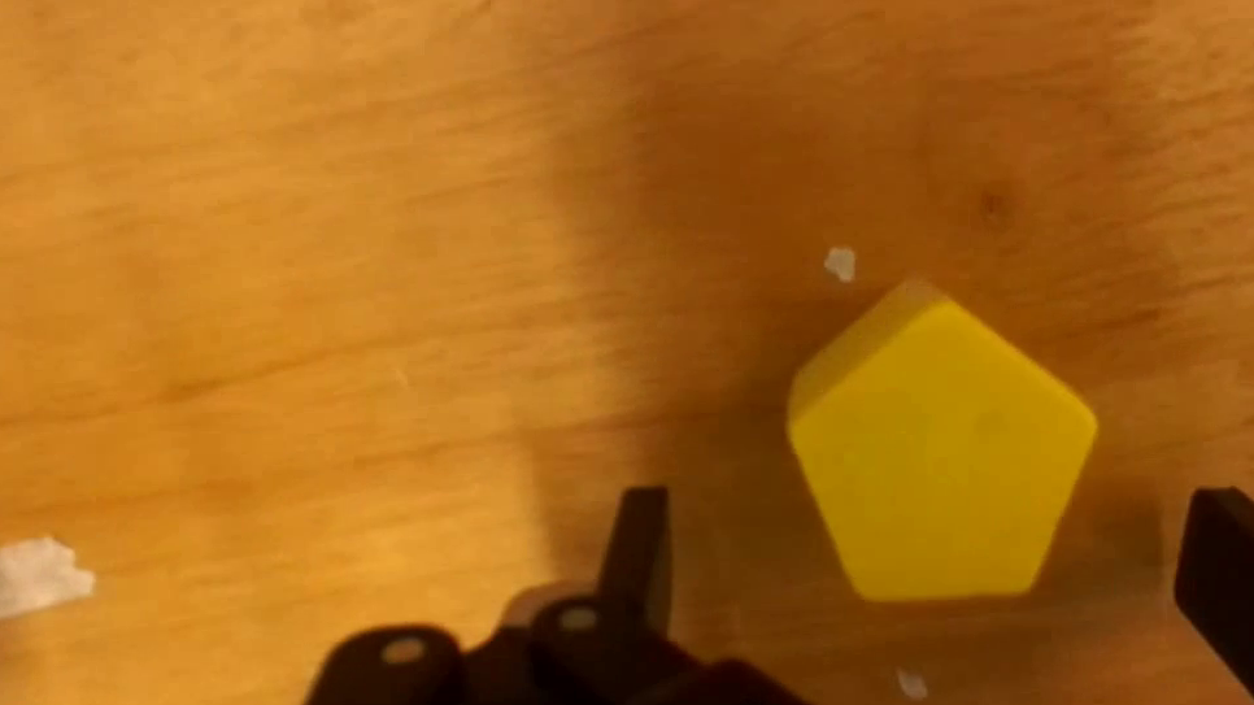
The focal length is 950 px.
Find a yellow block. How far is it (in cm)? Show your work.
Pixel: (943, 435)
Endpoints: (845, 571), (1013, 348)
Size in the image = √((1013 - 845)² + (571 - 348)²) = 279 px
True size ≈ 3.6 cm
Depth = focal length · true size / size in the image = 950 · 3.6 / 279 = 12.3 cm
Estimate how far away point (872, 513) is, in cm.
12.5
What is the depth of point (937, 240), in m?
0.153
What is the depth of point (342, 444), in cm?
16.7
